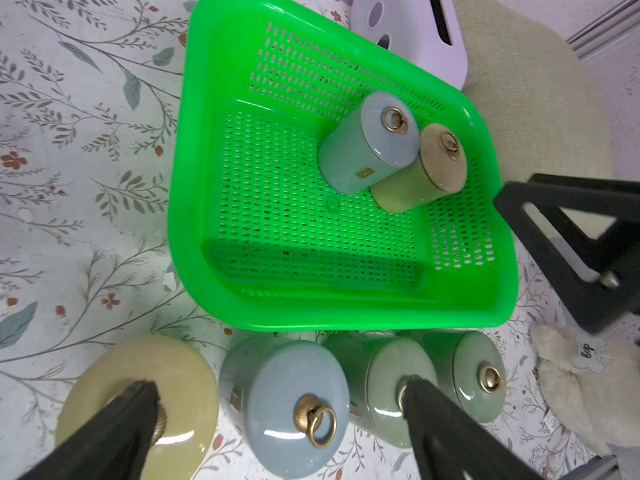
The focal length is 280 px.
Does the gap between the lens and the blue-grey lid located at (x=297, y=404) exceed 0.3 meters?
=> no
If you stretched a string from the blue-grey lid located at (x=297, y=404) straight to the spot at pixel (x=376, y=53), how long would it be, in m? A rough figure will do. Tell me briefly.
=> I'd say 0.31 meters.
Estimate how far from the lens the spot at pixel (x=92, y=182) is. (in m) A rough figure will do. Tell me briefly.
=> I'd estimate 0.21 meters.
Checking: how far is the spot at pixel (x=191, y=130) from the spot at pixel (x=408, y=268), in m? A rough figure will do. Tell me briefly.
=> Around 0.31 meters, point to point.
